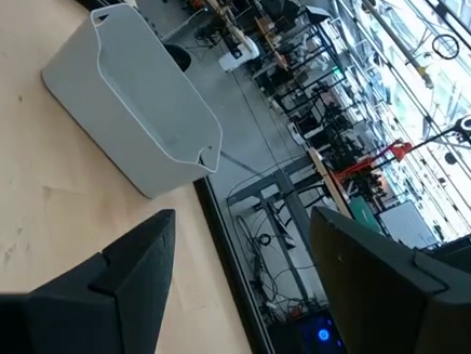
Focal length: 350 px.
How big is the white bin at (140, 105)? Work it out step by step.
Actual size ≈ 18.4 cm
Edges: (75, 29), (198, 179)
Size in pixels = √((198 − 75)² + (179 − 29)²) = 194 px
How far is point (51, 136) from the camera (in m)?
0.309
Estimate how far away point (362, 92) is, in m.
4.355
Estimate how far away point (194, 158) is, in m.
0.439
